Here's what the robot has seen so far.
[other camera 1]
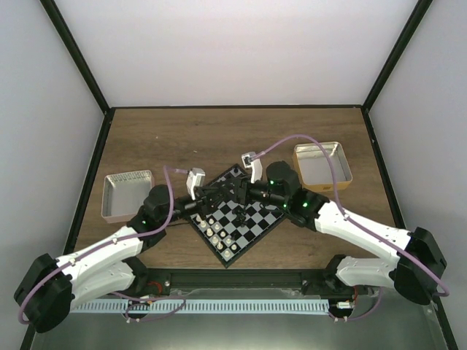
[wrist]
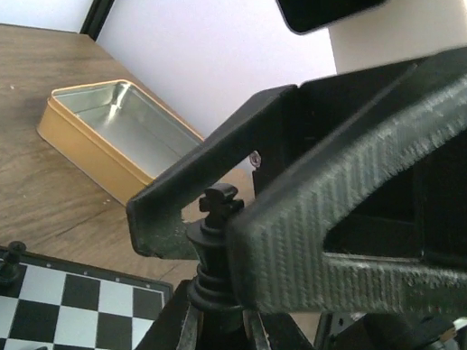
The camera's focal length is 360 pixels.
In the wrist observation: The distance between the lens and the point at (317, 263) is 6.1 cm.
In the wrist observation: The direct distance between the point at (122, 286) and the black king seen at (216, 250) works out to 29.6 cm.
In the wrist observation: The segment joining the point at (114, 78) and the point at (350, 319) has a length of 59.9 cm.
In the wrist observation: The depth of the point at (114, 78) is 69.0 cm.
